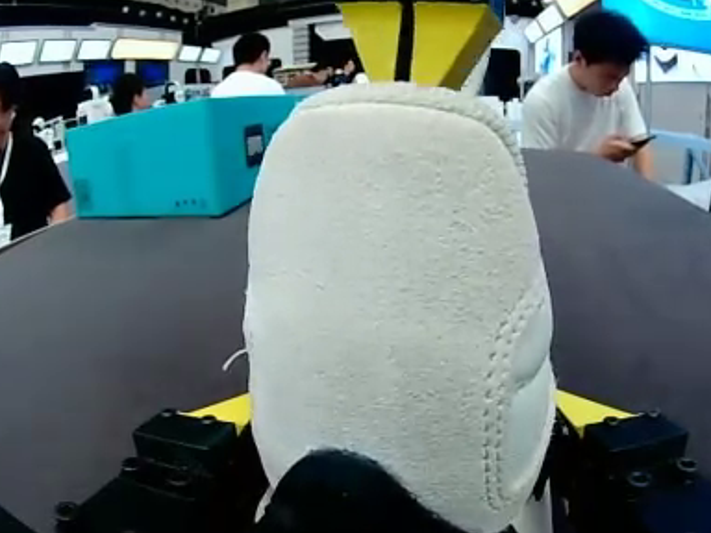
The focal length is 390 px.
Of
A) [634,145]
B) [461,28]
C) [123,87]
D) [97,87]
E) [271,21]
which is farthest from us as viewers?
[271,21]

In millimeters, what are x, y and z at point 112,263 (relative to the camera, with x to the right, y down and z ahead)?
(-240, 1, 331)

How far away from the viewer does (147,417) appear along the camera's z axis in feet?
0.508

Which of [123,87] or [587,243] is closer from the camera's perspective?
[587,243]

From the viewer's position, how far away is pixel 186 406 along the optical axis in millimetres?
164

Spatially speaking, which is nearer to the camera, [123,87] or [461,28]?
[461,28]

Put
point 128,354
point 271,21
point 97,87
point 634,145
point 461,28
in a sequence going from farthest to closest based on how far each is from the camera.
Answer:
point 271,21 > point 97,87 > point 634,145 > point 128,354 > point 461,28

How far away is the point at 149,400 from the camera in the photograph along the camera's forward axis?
0.166 m

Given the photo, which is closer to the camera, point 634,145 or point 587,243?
point 587,243

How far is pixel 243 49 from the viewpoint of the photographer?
1.536 meters

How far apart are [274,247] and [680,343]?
8.81 inches

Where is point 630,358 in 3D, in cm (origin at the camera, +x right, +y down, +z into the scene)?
(14.0, 5.1, 16.3)

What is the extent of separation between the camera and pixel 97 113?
431.3 centimetres

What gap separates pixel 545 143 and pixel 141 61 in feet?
23.749

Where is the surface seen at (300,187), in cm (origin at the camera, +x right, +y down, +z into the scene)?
(-0.9, -1.3, 6.5)

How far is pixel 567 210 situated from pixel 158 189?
50.1 cm

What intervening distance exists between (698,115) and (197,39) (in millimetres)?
8267

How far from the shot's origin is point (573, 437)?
70 millimetres

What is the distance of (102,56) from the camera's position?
493.3 cm

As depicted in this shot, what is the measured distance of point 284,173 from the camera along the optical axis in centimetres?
6.6

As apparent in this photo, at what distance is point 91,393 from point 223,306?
10.8cm

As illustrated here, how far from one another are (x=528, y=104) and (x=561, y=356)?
4.144 feet

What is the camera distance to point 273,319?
6.8 centimetres
